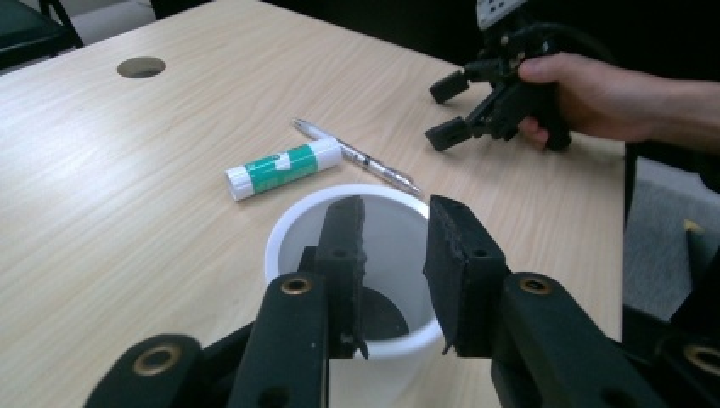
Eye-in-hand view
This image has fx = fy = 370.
the spot at pixel (562, 300) → the cup located at (292, 230) length:
12.4cm
camera range to the cup located at (292, 230):
17.1cm
farther from viewpoint the spot at pixel (698, 366) vs the spot at pixel (495, 118):
the spot at pixel (495, 118)
true distance the spot at pixel (495, 118) to the spot at pixel (505, 250):
11.3cm
the spot at pixel (590, 300) depth from viewpoint:
27.0cm
farther item, the spot at pixel (562, 300) vs the spot at pixel (505, 250):
the spot at pixel (505, 250)
the spot at pixel (51, 158)/the spot at pixel (471, 281) closer to camera:
the spot at pixel (471, 281)
measured distance the spot at pixel (698, 366) to the spot at pixel (51, 158):
40.5cm
